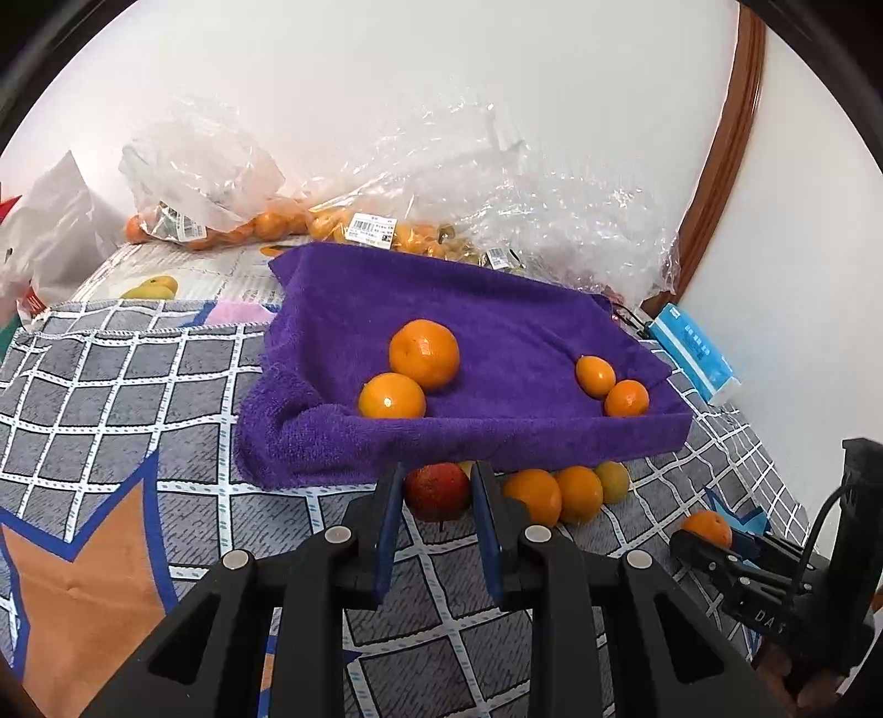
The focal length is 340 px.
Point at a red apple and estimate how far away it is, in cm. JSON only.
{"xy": [435, 491], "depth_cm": 10.5}
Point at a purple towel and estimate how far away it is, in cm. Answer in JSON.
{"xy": [497, 331], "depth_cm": 30.4}
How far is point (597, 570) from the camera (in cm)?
6.5
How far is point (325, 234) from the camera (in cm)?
36.0
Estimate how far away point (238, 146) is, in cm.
19.8
